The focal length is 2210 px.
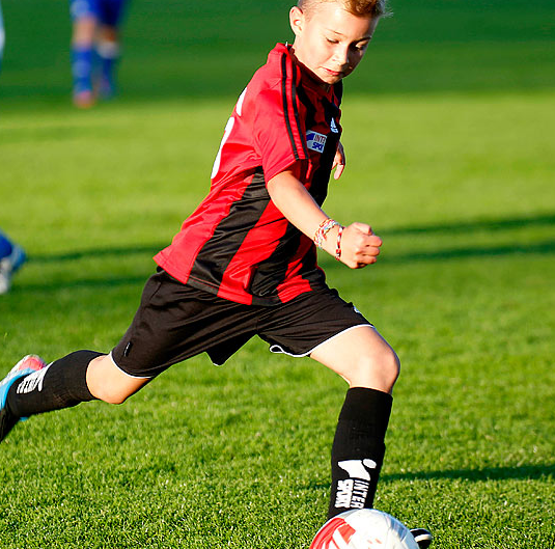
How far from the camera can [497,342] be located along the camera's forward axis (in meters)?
11.9

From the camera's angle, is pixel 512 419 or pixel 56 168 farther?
pixel 56 168

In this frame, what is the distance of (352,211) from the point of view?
1828cm

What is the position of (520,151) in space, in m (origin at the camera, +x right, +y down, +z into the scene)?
(2.73, -1.39, 24.78)

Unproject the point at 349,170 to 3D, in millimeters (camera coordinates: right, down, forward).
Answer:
(709, -1028, 21847)

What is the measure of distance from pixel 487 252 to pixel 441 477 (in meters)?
8.08

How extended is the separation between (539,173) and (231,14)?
31816 millimetres

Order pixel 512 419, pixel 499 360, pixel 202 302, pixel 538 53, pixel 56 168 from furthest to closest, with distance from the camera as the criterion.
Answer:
pixel 538 53
pixel 56 168
pixel 499 360
pixel 512 419
pixel 202 302

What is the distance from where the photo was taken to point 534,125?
28.3 meters

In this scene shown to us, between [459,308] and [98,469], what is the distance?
5471mm

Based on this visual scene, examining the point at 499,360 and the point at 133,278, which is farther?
the point at 133,278

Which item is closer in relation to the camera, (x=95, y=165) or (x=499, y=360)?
(x=499, y=360)

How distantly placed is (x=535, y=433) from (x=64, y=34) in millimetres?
37229

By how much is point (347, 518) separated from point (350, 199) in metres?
13.2

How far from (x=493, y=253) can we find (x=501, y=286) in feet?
5.73

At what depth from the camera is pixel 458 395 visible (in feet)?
33.1

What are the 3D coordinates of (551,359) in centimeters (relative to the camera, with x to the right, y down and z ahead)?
(141, 44, 1136)

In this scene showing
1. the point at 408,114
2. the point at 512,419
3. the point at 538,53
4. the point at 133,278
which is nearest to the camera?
the point at 512,419

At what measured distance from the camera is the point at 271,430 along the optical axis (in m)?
9.00

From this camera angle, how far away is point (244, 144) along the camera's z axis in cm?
669

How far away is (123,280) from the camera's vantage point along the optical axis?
544 inches

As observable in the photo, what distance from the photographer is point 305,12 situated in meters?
6.58

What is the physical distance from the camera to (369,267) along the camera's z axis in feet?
49.5
